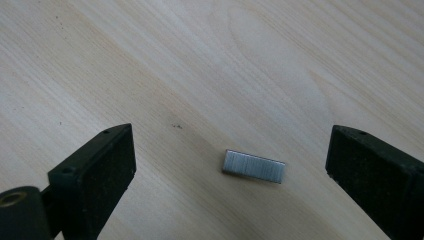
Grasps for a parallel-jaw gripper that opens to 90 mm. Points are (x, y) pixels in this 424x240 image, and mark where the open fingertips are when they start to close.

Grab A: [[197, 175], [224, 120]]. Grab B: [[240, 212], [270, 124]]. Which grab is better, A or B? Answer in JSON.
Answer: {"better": "B", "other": "misses"}

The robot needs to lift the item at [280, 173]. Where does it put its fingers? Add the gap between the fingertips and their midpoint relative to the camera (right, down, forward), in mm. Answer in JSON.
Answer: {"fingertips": [[245, 194], [258, 137]], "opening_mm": 36, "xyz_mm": [25, 29, 135]}

